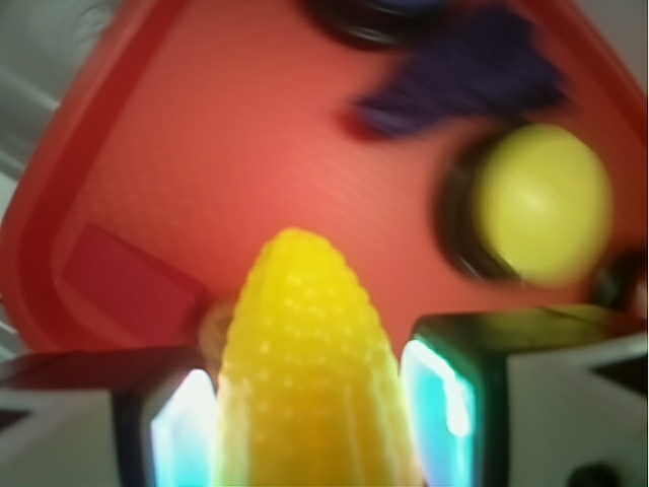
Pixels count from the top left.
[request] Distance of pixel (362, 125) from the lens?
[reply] 0.158 m.
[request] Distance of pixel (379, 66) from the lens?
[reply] 0.155 m.
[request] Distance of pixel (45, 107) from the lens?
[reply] 0.138 m.
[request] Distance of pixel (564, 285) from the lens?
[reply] 0.190 m.
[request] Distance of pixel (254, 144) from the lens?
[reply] 0.152 m.
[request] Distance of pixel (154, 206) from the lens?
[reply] 0.149 m.
